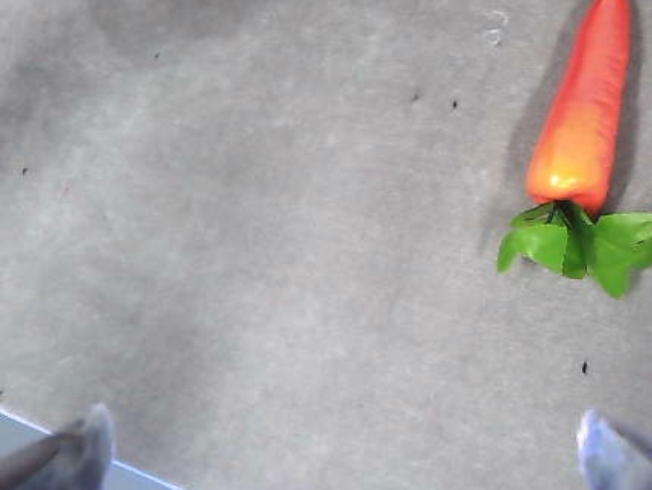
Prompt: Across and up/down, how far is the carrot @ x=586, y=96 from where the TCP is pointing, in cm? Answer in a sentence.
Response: The in-plane displacement between the gripper axis and the carrot @ x=586, y=96 amounts to 11.6 cm to the right and 4.3 cm up.

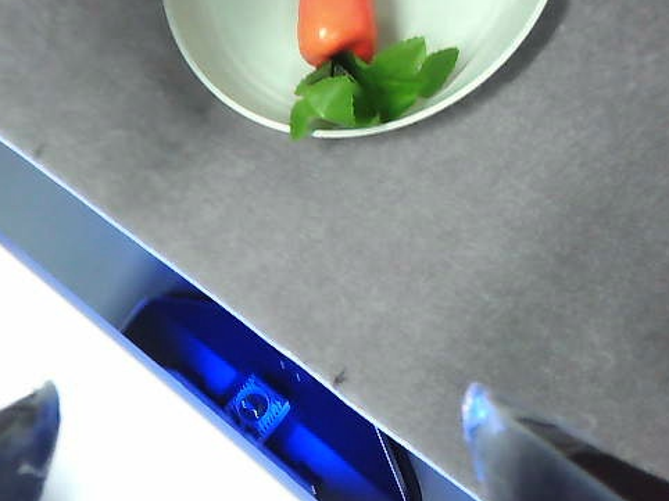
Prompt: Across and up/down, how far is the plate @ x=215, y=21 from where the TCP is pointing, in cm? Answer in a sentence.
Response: The in-plane displacement between the gripper axis and the plate @ x=215, y=21 amounts to 2.8 cm to the left and 8.1 cm up.

